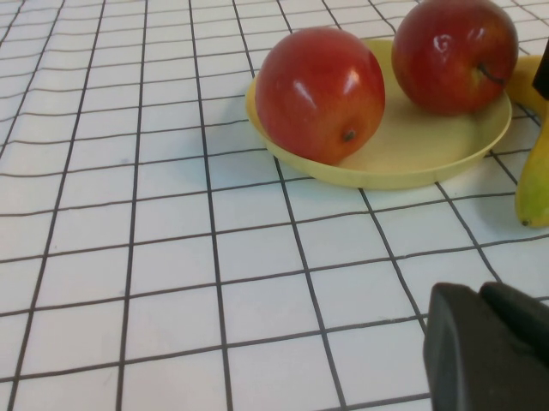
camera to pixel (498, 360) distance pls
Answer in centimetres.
about 7.8cm
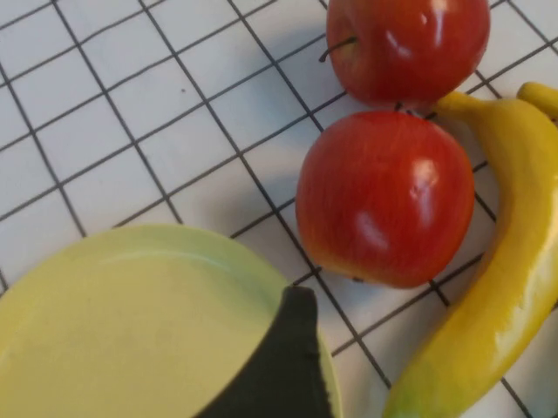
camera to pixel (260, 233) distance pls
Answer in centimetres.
about 28.5cm
